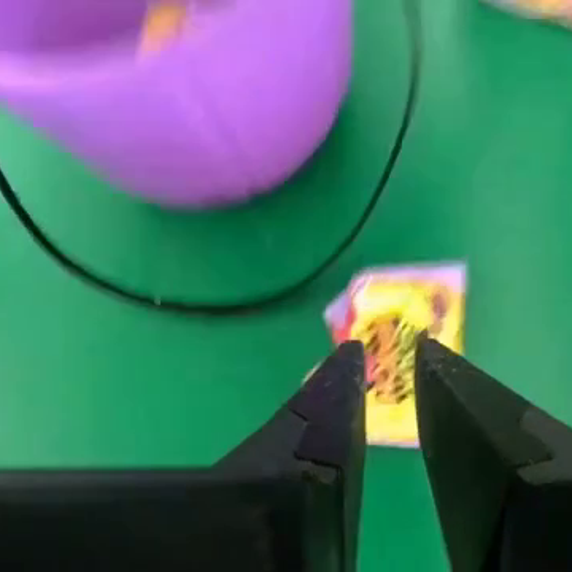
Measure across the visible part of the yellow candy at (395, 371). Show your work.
Physical span ≈ 8.5 cm
Opposite edges: (395, 266), (395, 447)
Span in the image = 447 - 266 = 181 px
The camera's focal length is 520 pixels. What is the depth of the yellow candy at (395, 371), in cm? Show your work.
Depth = focal length · physical span / span in the image = 520 · 8.5 / 181 = 24.4 cm
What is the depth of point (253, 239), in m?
0.269
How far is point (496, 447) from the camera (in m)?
0.064
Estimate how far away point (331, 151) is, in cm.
28.0
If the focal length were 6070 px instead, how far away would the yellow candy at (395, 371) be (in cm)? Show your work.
Depth = focal length · physical span / span in the image = 6070 · 8.5 / 181 = 285.1 cm
